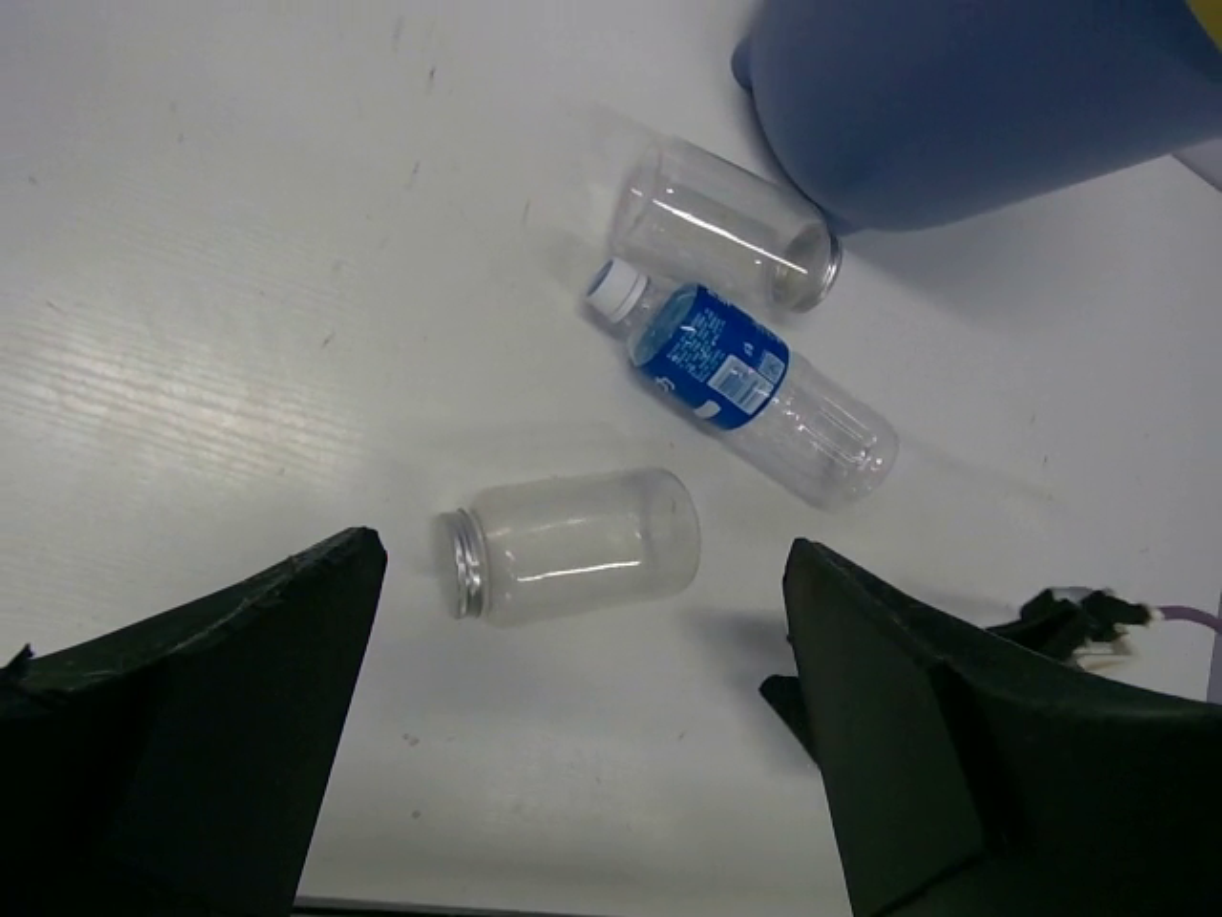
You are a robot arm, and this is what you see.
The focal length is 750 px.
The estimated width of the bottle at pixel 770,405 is 6.2 cm.
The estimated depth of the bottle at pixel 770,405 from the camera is 42.3 cm.
